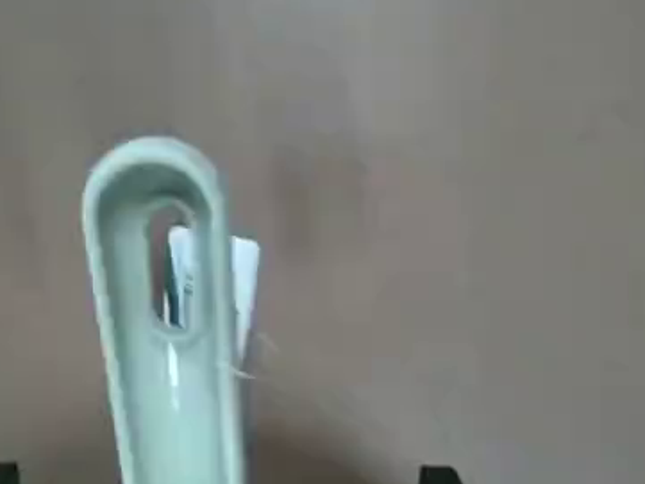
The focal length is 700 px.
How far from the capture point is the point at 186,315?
23.3cm

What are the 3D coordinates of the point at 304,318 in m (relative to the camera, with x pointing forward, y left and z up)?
(0.241, 0.007, -0.027)

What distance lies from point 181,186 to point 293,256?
0.275 feet

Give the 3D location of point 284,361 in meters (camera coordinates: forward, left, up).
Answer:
(0.242, 0.013, -0.042)

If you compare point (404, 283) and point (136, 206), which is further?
point (404, 283)

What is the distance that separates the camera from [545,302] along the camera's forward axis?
0.247 metres

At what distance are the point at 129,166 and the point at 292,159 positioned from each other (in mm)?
94

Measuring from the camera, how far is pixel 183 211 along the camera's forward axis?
0.233 metres

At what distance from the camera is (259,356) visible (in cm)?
24.1

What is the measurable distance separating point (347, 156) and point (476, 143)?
1.73 inches

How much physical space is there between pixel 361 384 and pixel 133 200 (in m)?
0.119

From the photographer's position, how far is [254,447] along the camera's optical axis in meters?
0.243

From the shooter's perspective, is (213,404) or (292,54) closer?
(213,404)

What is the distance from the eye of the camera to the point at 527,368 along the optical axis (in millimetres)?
248

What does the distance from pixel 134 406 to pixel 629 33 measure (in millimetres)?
200

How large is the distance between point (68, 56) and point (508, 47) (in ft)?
0.486

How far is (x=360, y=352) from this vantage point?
24.3 centimetres

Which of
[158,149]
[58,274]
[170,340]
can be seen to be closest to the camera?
[158,149]

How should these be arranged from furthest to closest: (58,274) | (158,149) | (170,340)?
(58,274), (170,340), (158,149)

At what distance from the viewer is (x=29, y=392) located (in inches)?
9.28

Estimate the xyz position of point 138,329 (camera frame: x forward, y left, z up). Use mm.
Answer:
(167, 45, -22)

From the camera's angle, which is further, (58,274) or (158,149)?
(58,274)

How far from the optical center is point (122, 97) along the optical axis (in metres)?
0.231
